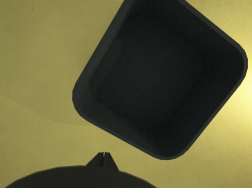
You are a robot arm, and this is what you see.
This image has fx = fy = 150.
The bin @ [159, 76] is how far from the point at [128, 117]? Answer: 0.069 metres
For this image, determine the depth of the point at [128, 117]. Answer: 0.207 metres
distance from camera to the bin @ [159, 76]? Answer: 0.197 metres
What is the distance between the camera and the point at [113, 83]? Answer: 0.195 metres
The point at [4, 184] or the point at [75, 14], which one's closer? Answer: The point at [75, 14]
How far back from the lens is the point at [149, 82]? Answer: 0.197 metres
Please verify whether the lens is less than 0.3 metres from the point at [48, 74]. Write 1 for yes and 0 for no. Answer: 1
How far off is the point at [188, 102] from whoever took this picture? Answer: 0.189 metres
